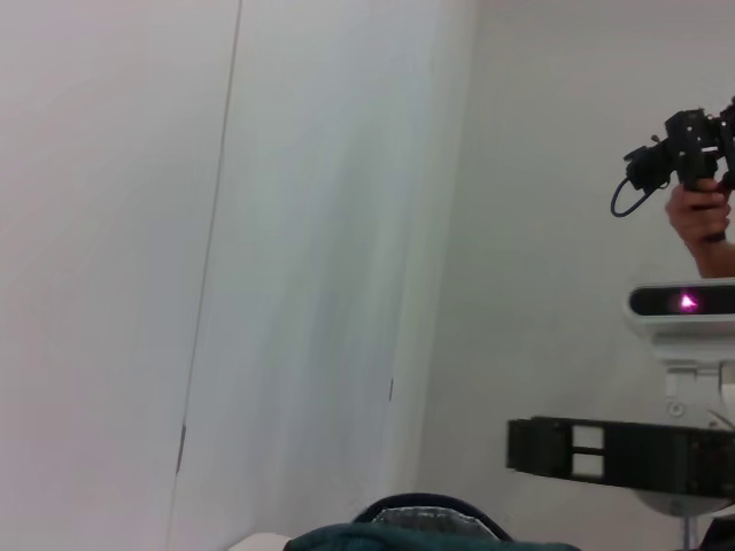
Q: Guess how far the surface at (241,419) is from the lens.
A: The depth is 28.7 inches.
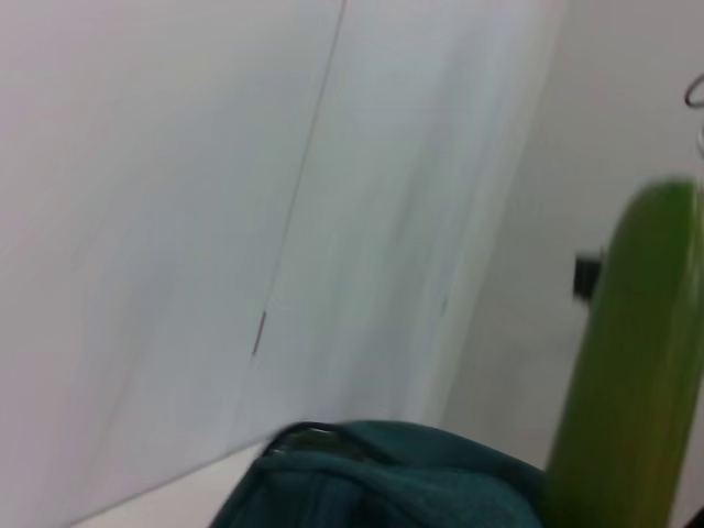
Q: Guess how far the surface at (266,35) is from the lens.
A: The depth is 19.4 inches.
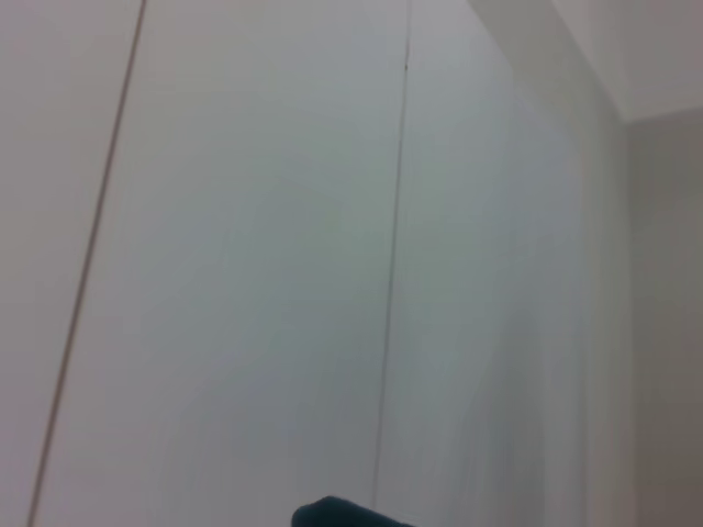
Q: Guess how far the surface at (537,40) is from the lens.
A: The depth is 47.6 inches.
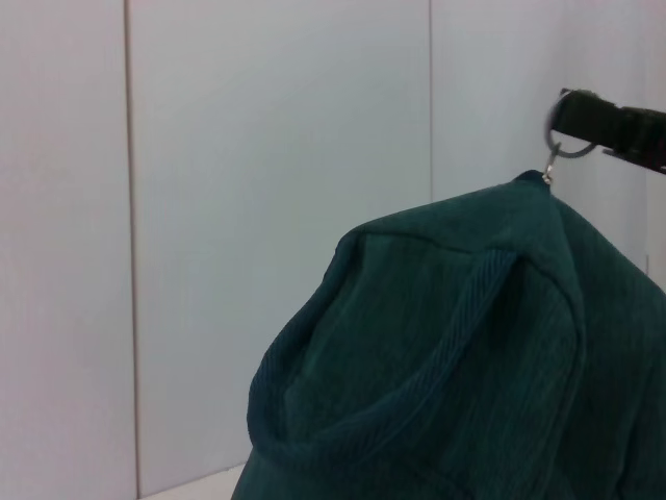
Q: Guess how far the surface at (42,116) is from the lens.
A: The depth is 16.4 inches.
